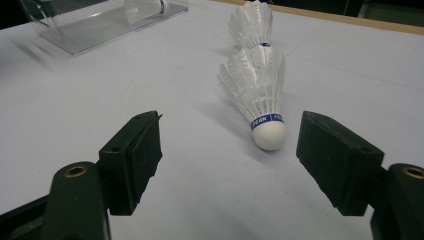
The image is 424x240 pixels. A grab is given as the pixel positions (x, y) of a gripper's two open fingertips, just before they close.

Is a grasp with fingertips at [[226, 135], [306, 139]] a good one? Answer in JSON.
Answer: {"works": true}

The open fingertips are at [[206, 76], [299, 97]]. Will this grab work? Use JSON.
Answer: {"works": true}

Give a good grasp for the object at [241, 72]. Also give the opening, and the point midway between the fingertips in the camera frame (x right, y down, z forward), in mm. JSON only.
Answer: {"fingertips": [[216, 104], [293, 109]], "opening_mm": 64, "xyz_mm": [36, -12, 182]}

